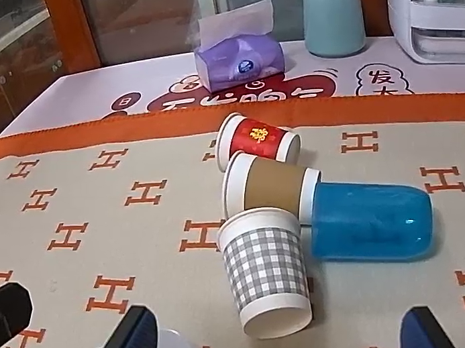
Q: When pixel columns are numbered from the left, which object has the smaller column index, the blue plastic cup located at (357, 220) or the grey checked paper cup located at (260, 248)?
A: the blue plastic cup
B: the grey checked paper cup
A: B
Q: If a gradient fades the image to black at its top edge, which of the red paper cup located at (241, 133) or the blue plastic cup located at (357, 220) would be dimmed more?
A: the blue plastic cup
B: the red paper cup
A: B
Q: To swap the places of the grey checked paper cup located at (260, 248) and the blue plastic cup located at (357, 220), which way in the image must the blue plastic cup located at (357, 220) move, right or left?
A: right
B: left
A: B
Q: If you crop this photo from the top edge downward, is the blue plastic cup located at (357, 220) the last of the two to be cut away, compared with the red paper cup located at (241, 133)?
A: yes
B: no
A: A
